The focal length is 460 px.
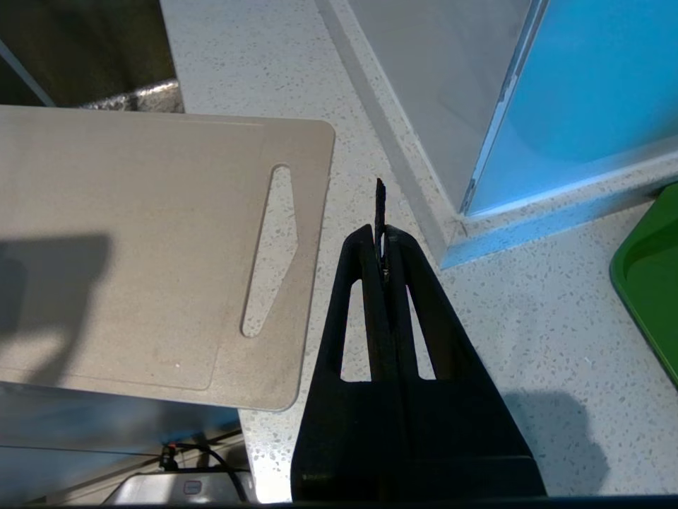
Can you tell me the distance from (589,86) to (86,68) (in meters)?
0.73

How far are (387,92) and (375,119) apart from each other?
1.09 inches

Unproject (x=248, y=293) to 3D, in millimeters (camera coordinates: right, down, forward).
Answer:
(-70, 30, 350)

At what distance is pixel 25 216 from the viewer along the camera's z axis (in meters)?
0.38

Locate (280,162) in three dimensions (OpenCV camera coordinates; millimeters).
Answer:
(-53, -80, 401)

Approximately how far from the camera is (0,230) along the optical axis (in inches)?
14.85

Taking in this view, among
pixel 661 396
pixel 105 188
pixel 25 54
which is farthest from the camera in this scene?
pixel 25 54

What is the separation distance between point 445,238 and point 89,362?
27.2 centimetres

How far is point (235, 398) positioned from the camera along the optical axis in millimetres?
316

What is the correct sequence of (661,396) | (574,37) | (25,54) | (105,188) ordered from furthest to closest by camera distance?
(25,54) > (105,188) > (661,396) > (574,37)

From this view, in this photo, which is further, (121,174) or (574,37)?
(121,174)

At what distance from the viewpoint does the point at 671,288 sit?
1.115ft

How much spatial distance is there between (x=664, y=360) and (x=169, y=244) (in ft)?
1.23

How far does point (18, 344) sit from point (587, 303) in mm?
423

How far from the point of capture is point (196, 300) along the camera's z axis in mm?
348

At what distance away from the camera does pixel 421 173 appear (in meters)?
0.34

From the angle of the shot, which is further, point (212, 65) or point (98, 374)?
point (212, 65)

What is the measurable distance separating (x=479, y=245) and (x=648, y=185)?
136 mm

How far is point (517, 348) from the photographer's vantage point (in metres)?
0.33

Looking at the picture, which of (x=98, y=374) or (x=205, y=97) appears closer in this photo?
(x=98, y=374)

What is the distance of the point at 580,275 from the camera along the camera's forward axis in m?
0.35

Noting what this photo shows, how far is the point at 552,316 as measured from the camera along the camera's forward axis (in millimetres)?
337

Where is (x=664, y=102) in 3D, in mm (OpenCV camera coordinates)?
(193, -90, 272)
